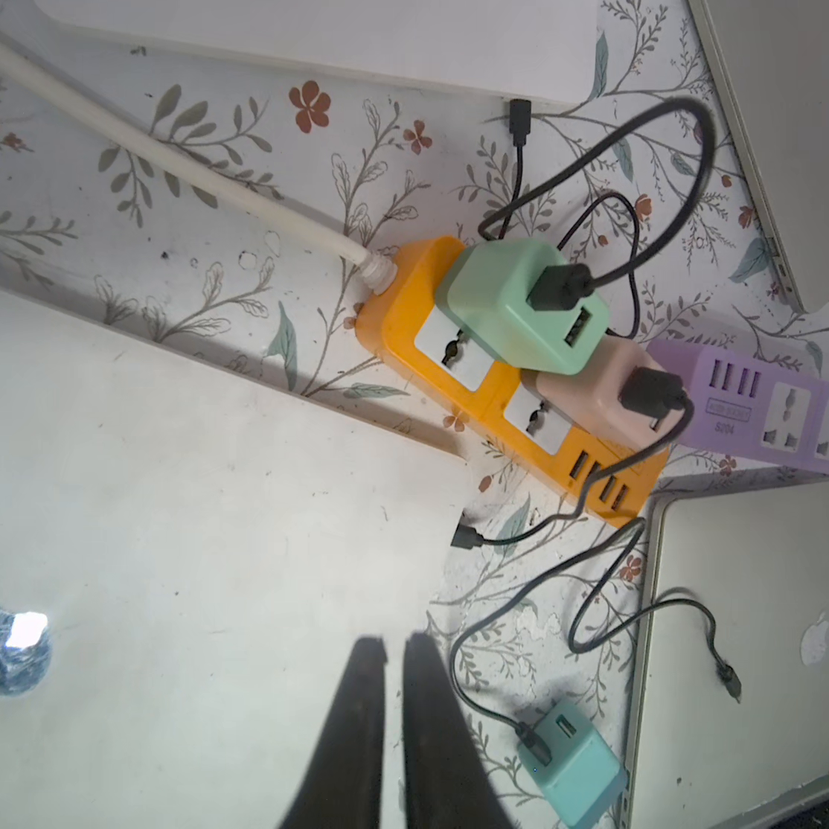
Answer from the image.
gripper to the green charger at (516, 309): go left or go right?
I'd say right.

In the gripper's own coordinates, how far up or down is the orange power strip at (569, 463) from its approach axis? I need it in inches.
Go 1.7 in down.

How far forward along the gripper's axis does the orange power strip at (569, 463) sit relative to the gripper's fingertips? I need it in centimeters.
Roughly 11.8 cm ahead of the tips.

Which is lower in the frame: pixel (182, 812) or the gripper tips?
Pixel (182, 812) is lower in the frame.

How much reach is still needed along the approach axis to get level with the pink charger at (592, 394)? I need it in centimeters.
About 8.5 cm along the axis.

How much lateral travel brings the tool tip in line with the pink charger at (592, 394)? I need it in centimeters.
6.3 cm to the right, roughly.

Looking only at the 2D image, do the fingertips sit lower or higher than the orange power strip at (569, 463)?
In the 2D image, the fingertips appear lower than the orange power strip at (569, 463).

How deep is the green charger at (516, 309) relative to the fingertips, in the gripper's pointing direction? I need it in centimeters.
7.8 cm from the fingertips.

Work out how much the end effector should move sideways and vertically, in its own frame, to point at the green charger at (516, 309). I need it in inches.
The gripper should go 1.3 in to the right and 1.5 in up.

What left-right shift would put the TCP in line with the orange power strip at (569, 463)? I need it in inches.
Looks like 2.9 in to the right.

